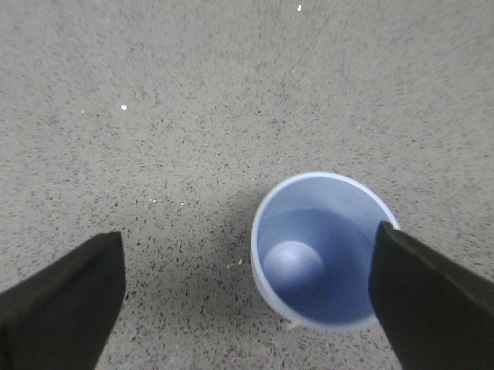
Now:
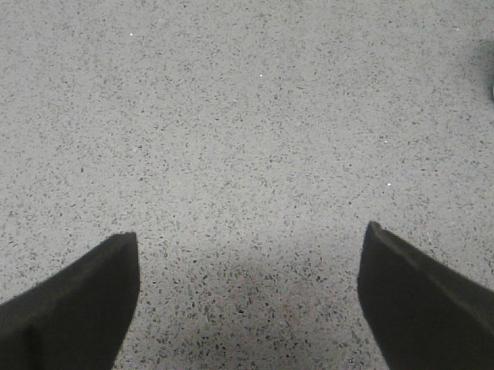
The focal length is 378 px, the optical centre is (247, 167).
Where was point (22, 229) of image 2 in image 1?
out of view
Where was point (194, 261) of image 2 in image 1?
out of view
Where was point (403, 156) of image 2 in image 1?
hidden
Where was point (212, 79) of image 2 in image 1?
[218, 204]
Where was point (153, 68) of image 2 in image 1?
[152, 184]
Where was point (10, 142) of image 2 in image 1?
out of view
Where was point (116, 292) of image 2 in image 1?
on the gripper
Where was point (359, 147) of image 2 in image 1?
hidden
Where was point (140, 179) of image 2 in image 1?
[133, 338]
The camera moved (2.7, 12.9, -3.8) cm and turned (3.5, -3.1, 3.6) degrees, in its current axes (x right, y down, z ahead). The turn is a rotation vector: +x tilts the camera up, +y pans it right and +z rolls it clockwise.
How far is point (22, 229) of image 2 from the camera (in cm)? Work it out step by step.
Same point in image 1: out of view, so can't triangulate
Estimated depth ≈ 28.0 cm
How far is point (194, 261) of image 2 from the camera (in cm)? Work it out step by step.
Same point in image 1: out of view, so can't triangulate
Estimated depth ≈ 26.6 cm
